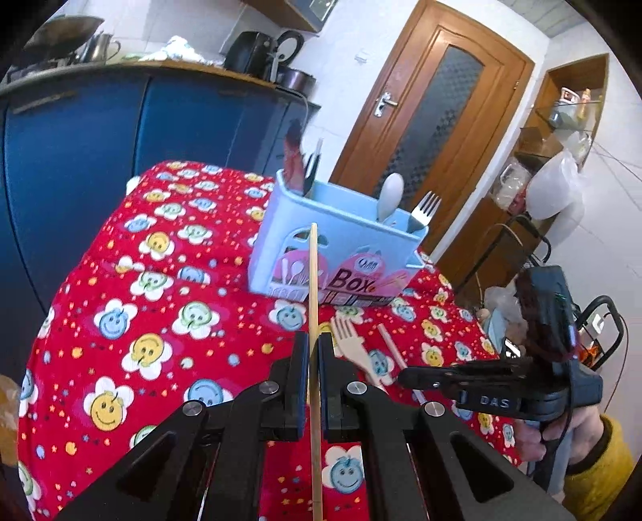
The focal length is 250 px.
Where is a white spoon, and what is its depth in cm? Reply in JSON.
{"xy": [391, 192], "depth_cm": 25.6}
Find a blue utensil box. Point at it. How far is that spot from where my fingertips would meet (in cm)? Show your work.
Where the fingertips would meet: pixel (315, 339), depth: about 13.1 cm
Blue utensil box: pixel (341, 249), depth: about 22.2 cm
Ahead = object depth - fingertip depth = 22.2 - 13.1 = 9.1 cm
Right of the fingertips: about 2.4 cm
Down from the fingertips: about -5.8 cm
Total distance = sqrt(ahead^2 + right^2 + down^2) = sqrt(9.1^2 + 2.4^2 + (-5.8)^2) = 11.1 cm
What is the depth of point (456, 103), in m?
1.063
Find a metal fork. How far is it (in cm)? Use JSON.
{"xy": [424, 209], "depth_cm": 28.5}
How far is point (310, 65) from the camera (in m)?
1.199
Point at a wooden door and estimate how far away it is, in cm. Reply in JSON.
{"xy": [433, 120], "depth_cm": 117.7}
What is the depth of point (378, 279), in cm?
26.4
